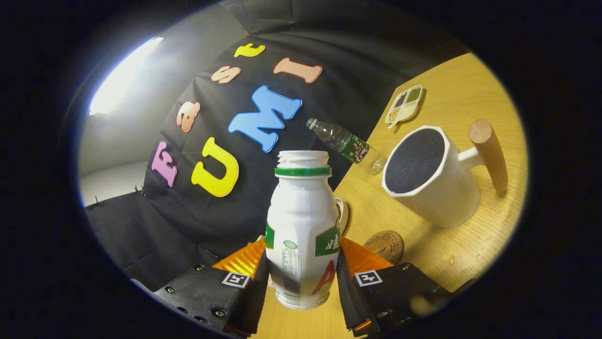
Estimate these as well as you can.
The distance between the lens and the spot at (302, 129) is 69 cm.
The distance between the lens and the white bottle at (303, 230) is 9 cm.
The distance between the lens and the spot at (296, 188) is 10 cm.
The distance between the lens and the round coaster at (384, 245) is 20 cm.
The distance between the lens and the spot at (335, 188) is 72 cm.
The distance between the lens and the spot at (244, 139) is 71 cm.
